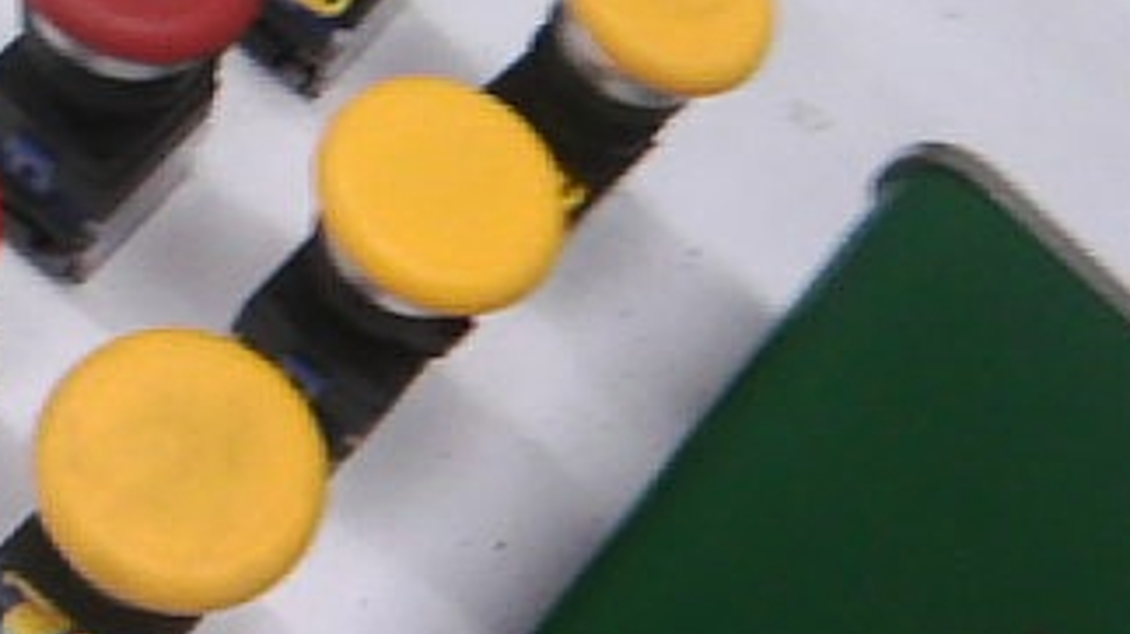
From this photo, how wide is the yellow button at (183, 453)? 3.7cm.
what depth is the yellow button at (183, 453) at 22.2cm.
